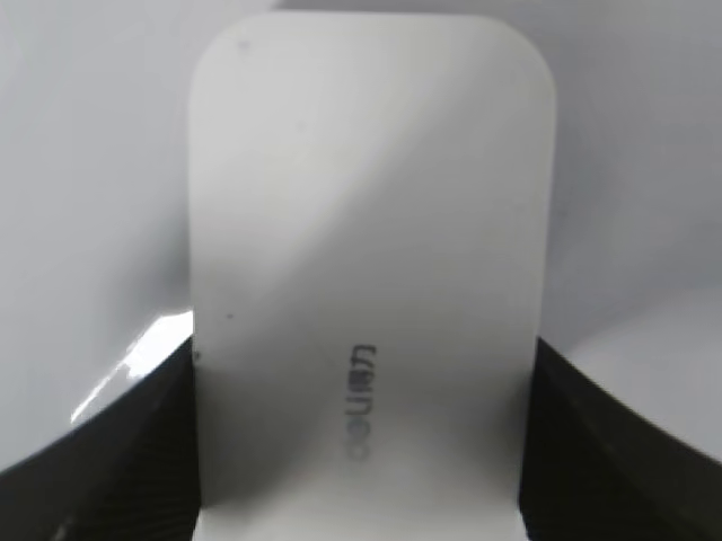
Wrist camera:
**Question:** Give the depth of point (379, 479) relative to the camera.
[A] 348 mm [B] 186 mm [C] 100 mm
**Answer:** [C] 100 mm

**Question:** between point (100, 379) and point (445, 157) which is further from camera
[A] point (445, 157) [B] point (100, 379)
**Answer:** [B] point (100, 379)

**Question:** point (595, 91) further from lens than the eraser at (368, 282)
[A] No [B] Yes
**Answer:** [B] Yes

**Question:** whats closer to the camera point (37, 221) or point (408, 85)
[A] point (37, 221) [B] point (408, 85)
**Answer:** [B] point (408, 85)

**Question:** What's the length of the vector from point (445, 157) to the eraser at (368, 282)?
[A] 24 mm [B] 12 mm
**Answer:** [A] 24 mm

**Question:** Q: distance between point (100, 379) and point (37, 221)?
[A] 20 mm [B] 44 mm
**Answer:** [B] 44 mm

